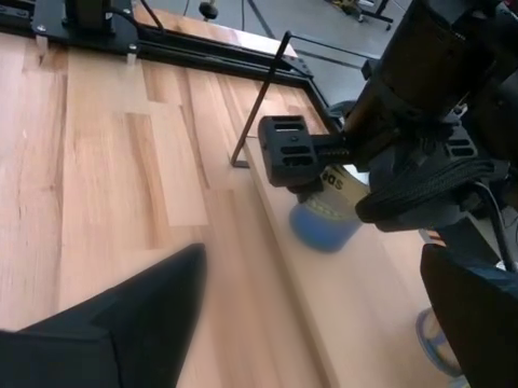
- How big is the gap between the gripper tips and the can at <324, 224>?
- Around 0.221 m, I'd say.
